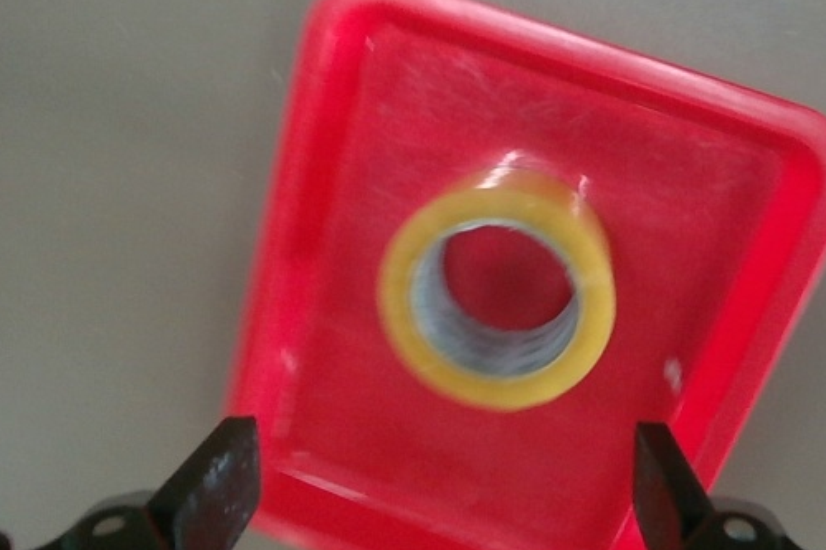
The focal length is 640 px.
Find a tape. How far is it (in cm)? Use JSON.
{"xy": [481, 365], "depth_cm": 32.3}
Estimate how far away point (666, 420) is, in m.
0.36
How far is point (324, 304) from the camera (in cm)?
37.3
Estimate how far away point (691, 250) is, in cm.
33.0
